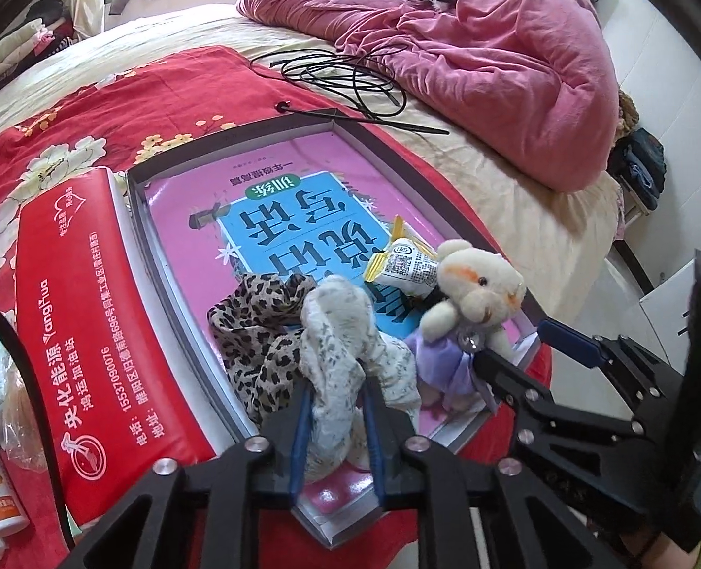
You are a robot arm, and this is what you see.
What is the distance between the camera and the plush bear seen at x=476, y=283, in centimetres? I'd say 15.8 centimetres.
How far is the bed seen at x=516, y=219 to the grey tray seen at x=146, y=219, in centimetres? 38.4 centimetres or so.
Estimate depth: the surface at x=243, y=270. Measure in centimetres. That's 19.9 centimetres.
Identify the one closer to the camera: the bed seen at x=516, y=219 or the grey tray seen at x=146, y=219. Pretty sure it's the grey tray.
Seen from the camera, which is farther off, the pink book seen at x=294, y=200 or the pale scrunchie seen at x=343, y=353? The farther one is the pink book.
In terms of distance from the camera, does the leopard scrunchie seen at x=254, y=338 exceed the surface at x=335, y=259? No.
